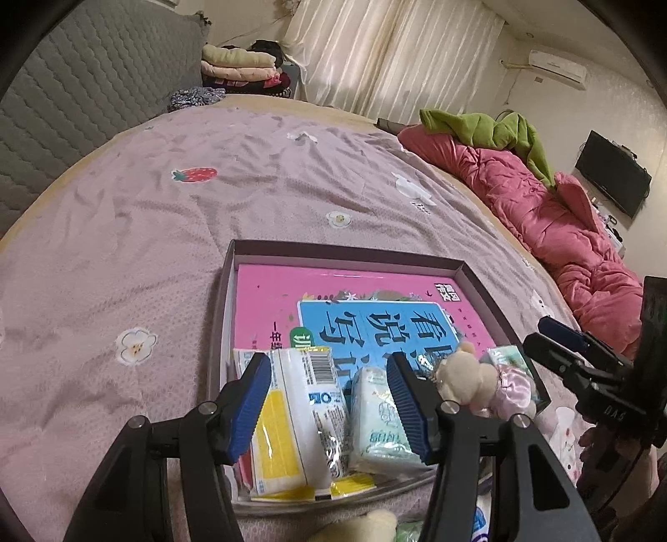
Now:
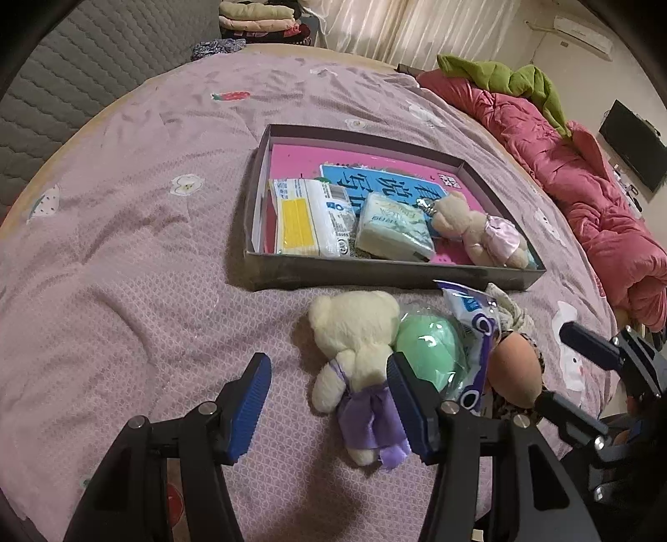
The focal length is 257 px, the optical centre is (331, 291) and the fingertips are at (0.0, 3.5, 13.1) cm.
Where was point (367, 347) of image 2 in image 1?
out of view
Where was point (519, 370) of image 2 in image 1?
out of view
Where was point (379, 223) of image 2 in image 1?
[380, 449]
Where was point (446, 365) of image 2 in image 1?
out of view
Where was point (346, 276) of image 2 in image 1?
[342, 504]
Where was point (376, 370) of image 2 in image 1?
out of view
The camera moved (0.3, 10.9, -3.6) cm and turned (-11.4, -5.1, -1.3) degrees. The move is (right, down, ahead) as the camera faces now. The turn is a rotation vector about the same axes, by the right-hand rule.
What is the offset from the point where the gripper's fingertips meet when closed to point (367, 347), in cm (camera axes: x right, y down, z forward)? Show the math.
Match in image 1: out of view, so can't triangulate
Depth by eye: about 13.7 cm
Right of the camera = (x - centre x) * depth / focal length = (367 - 331) * 13.7 / 257 = 1.9 cm
Down from the camera = (y - centre y) * depth / focal length = (347 - 291) * 13.7 / 257 = 3.0 cm
From the fingertips = (right, down, depth) - fingertips = (1.9, 3.0, 13.7) - (0.0, 3.5, 13.1) = (1.9, -0.5, 0.6) cm
Between the fingers? maybe
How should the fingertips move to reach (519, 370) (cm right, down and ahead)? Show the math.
Match in image 1: out of view, so can't triangulate
Depth by eye: about 12.7 cm
Right of the camera: about 12.1 cm
Down from the camera: about 5.1 cm
From the fingertips = (right, down, depth) - fingertips = (12.1, 5.1, 12.7) - (0.0, 3.5, 13.1) = (12.1, 1.6, -0.4) cm
Between the fingers? no
